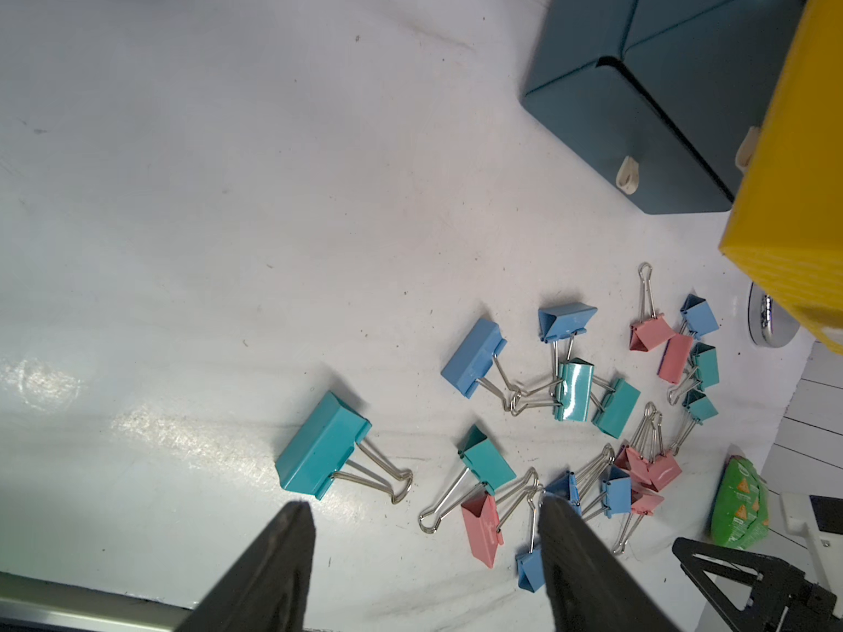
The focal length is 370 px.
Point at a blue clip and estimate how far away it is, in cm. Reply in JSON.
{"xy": [468, 366], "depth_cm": 26.2}
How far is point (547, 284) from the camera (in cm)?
31.1
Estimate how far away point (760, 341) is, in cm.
52.9
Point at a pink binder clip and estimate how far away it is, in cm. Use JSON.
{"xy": [651, 332], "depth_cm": 38.2}
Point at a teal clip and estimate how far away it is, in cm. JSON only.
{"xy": [483, 459], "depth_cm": 28.8}
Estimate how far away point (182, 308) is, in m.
0.18
